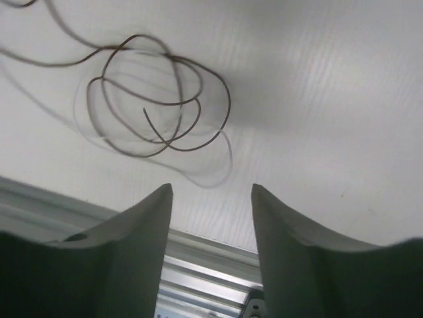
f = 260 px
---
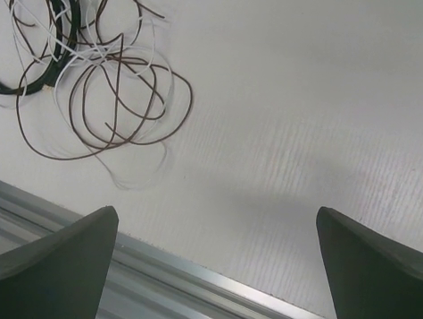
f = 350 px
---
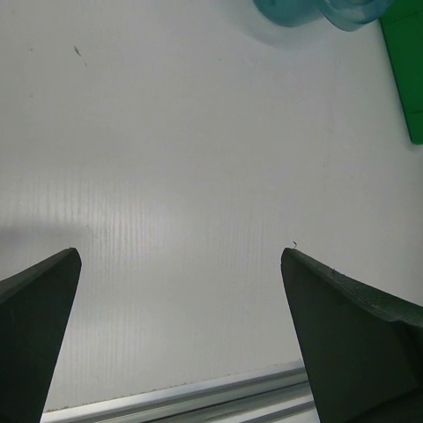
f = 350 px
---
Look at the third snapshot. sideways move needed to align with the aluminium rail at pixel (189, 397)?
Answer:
0.8in right, approximately.
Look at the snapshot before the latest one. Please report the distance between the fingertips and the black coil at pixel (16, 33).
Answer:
That's about 13.8in.
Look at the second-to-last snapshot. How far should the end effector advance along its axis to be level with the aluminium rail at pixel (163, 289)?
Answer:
The aluminium rail at pixel (163, 289): 1.8in.
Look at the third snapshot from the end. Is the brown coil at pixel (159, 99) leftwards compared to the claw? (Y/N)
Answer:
Y
